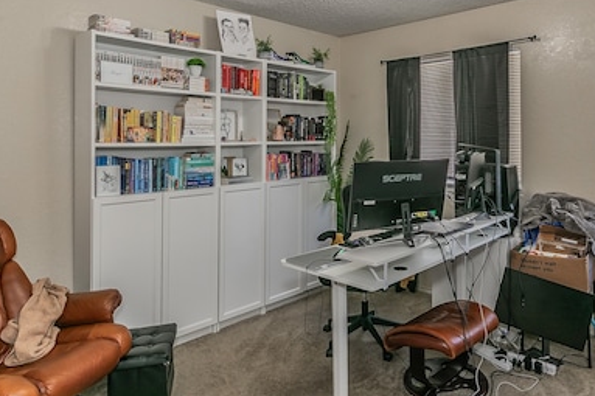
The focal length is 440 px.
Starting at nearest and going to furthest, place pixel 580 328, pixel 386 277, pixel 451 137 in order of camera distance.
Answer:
pixel 386 277
pixel 580 328
pixel 451 137

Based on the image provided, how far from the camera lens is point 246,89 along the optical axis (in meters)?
3.61

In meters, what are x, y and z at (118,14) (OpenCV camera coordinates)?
(-1.24, -1.32, 3.20)

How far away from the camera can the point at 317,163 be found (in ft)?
13.6

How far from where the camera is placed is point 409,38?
12.9ft

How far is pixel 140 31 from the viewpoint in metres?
3.06

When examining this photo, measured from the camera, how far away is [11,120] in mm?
2885

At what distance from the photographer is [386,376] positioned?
8.84 feet

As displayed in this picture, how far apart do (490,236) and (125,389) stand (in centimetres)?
221

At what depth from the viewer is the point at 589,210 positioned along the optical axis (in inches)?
112

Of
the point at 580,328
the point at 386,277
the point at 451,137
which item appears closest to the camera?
the point at 386,277

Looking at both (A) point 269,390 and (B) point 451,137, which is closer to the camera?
(A) point 269,390

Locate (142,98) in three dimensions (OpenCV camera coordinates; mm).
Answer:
(-1105, -746, 3343)

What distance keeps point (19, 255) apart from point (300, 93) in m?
2.35

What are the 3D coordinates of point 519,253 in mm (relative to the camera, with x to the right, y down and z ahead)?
(1588, 398, 2961)

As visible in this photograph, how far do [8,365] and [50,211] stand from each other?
1008 millimetres

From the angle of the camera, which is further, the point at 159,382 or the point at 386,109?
the point at 386,109

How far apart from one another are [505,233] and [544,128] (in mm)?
951

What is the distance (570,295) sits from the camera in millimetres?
2536

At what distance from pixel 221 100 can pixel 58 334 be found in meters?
1.92

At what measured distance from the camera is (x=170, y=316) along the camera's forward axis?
3311 millimetres

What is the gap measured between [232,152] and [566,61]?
2.77 m

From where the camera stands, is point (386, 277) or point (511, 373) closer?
point (386, 277)
